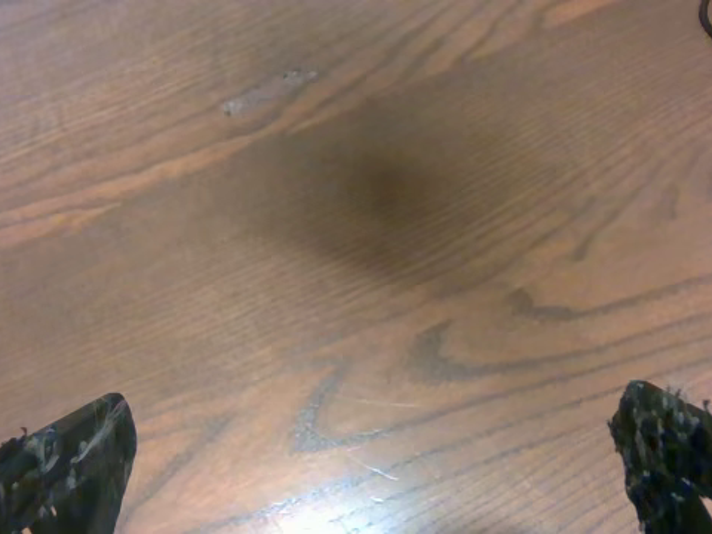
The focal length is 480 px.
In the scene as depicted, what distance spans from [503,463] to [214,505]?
0.613ft

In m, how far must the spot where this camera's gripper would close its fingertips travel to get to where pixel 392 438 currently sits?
0.231

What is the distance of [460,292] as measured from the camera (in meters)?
0.333

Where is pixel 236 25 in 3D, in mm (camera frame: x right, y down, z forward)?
(-102, -205, 408)

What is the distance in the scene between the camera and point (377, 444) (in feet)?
1.023

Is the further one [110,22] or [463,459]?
[110,22]

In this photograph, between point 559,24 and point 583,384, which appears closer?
point 583,384

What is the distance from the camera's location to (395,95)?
14.88 inches

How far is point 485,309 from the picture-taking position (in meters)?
0.329

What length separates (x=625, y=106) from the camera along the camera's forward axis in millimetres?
360

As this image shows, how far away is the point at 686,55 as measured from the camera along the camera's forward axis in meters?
0.367

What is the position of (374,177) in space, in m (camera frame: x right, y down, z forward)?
(0.014, -0.067, 0.361)

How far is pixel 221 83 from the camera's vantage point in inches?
15.51

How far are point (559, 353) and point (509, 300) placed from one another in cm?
4.7

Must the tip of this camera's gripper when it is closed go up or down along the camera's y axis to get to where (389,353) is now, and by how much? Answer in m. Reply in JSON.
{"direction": "down", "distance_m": 0.024}

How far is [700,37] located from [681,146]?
0.324ft

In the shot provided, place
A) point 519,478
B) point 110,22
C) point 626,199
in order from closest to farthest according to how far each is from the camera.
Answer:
point 519,478, point 626,199, point 110,22

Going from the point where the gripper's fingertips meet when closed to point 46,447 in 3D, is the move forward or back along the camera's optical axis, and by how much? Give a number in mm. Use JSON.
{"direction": "back", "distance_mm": 23}

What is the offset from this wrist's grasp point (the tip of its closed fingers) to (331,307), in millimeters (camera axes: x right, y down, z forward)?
(-18, -6, 242)

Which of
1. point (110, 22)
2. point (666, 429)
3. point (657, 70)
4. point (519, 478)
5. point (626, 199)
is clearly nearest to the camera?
point (666, 429)

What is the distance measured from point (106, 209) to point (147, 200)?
0.033m

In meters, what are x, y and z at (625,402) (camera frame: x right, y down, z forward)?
(0.052, 0.026, 0.092)

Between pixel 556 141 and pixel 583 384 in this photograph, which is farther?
pixel 556 141

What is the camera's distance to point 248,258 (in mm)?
352

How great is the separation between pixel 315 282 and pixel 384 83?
0.170 m

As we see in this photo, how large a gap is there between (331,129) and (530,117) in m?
0.152

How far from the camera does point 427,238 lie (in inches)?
13.58
